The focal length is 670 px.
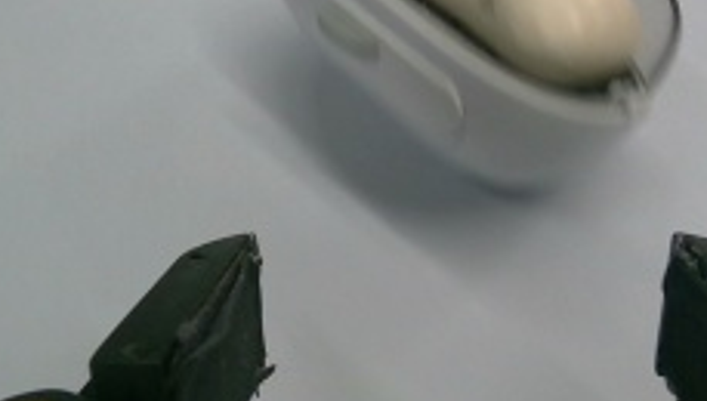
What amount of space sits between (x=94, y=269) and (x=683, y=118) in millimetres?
204

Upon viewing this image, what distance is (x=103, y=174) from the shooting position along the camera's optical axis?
0.23 meters

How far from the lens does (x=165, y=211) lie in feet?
0.71

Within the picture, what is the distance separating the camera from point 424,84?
0.18m

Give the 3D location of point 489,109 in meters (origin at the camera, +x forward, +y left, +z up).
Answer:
(0.173, -0.035, 0.023)

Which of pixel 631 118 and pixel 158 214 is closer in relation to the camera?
pixel 631 118

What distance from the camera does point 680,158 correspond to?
22.4 centimetres

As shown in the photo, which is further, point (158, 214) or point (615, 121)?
point (158, 214)

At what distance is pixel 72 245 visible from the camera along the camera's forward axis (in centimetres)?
21.0

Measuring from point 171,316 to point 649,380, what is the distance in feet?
0.49

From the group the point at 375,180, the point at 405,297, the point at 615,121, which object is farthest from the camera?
the point at 375,180

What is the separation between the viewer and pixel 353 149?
0.23 metres

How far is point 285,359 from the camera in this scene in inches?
7.35

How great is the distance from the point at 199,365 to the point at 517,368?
0.425ft

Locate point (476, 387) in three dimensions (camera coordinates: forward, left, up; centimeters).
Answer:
(18.0, -3.4, -5.2)

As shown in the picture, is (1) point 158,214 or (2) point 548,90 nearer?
(2) point 548,90

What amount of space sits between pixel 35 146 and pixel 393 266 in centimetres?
12.7

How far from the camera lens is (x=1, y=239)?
0.21 m

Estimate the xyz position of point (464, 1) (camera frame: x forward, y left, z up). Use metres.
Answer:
(0.198, -0.033, 0.058)

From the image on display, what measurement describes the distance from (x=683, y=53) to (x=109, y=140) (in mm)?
213

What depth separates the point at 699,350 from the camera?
86 mm

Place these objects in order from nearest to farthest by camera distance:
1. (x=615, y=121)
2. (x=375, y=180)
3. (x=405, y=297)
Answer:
(x=615, y=121), (x=405, y=297), (x=375, y=180)

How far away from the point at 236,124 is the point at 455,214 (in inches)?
3.21
